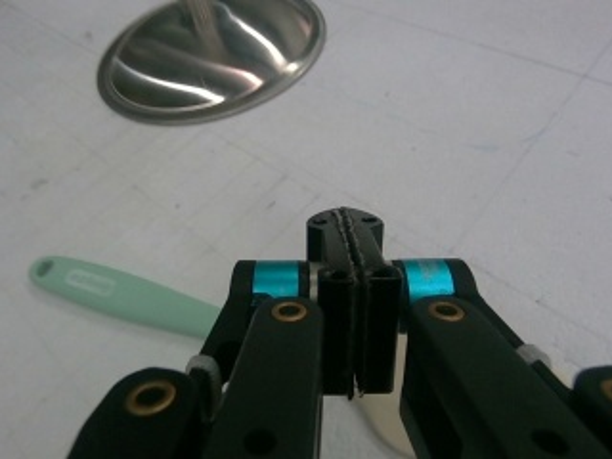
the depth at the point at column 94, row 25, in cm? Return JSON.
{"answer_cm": 29.6}

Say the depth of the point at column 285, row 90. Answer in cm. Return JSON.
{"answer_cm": 23.2}

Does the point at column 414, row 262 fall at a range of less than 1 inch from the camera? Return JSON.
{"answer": false}

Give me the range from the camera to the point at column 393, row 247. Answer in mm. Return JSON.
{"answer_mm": 167}

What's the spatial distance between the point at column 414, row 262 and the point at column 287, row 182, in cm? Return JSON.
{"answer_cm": 11.5}

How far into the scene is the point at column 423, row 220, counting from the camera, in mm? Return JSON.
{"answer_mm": 173}

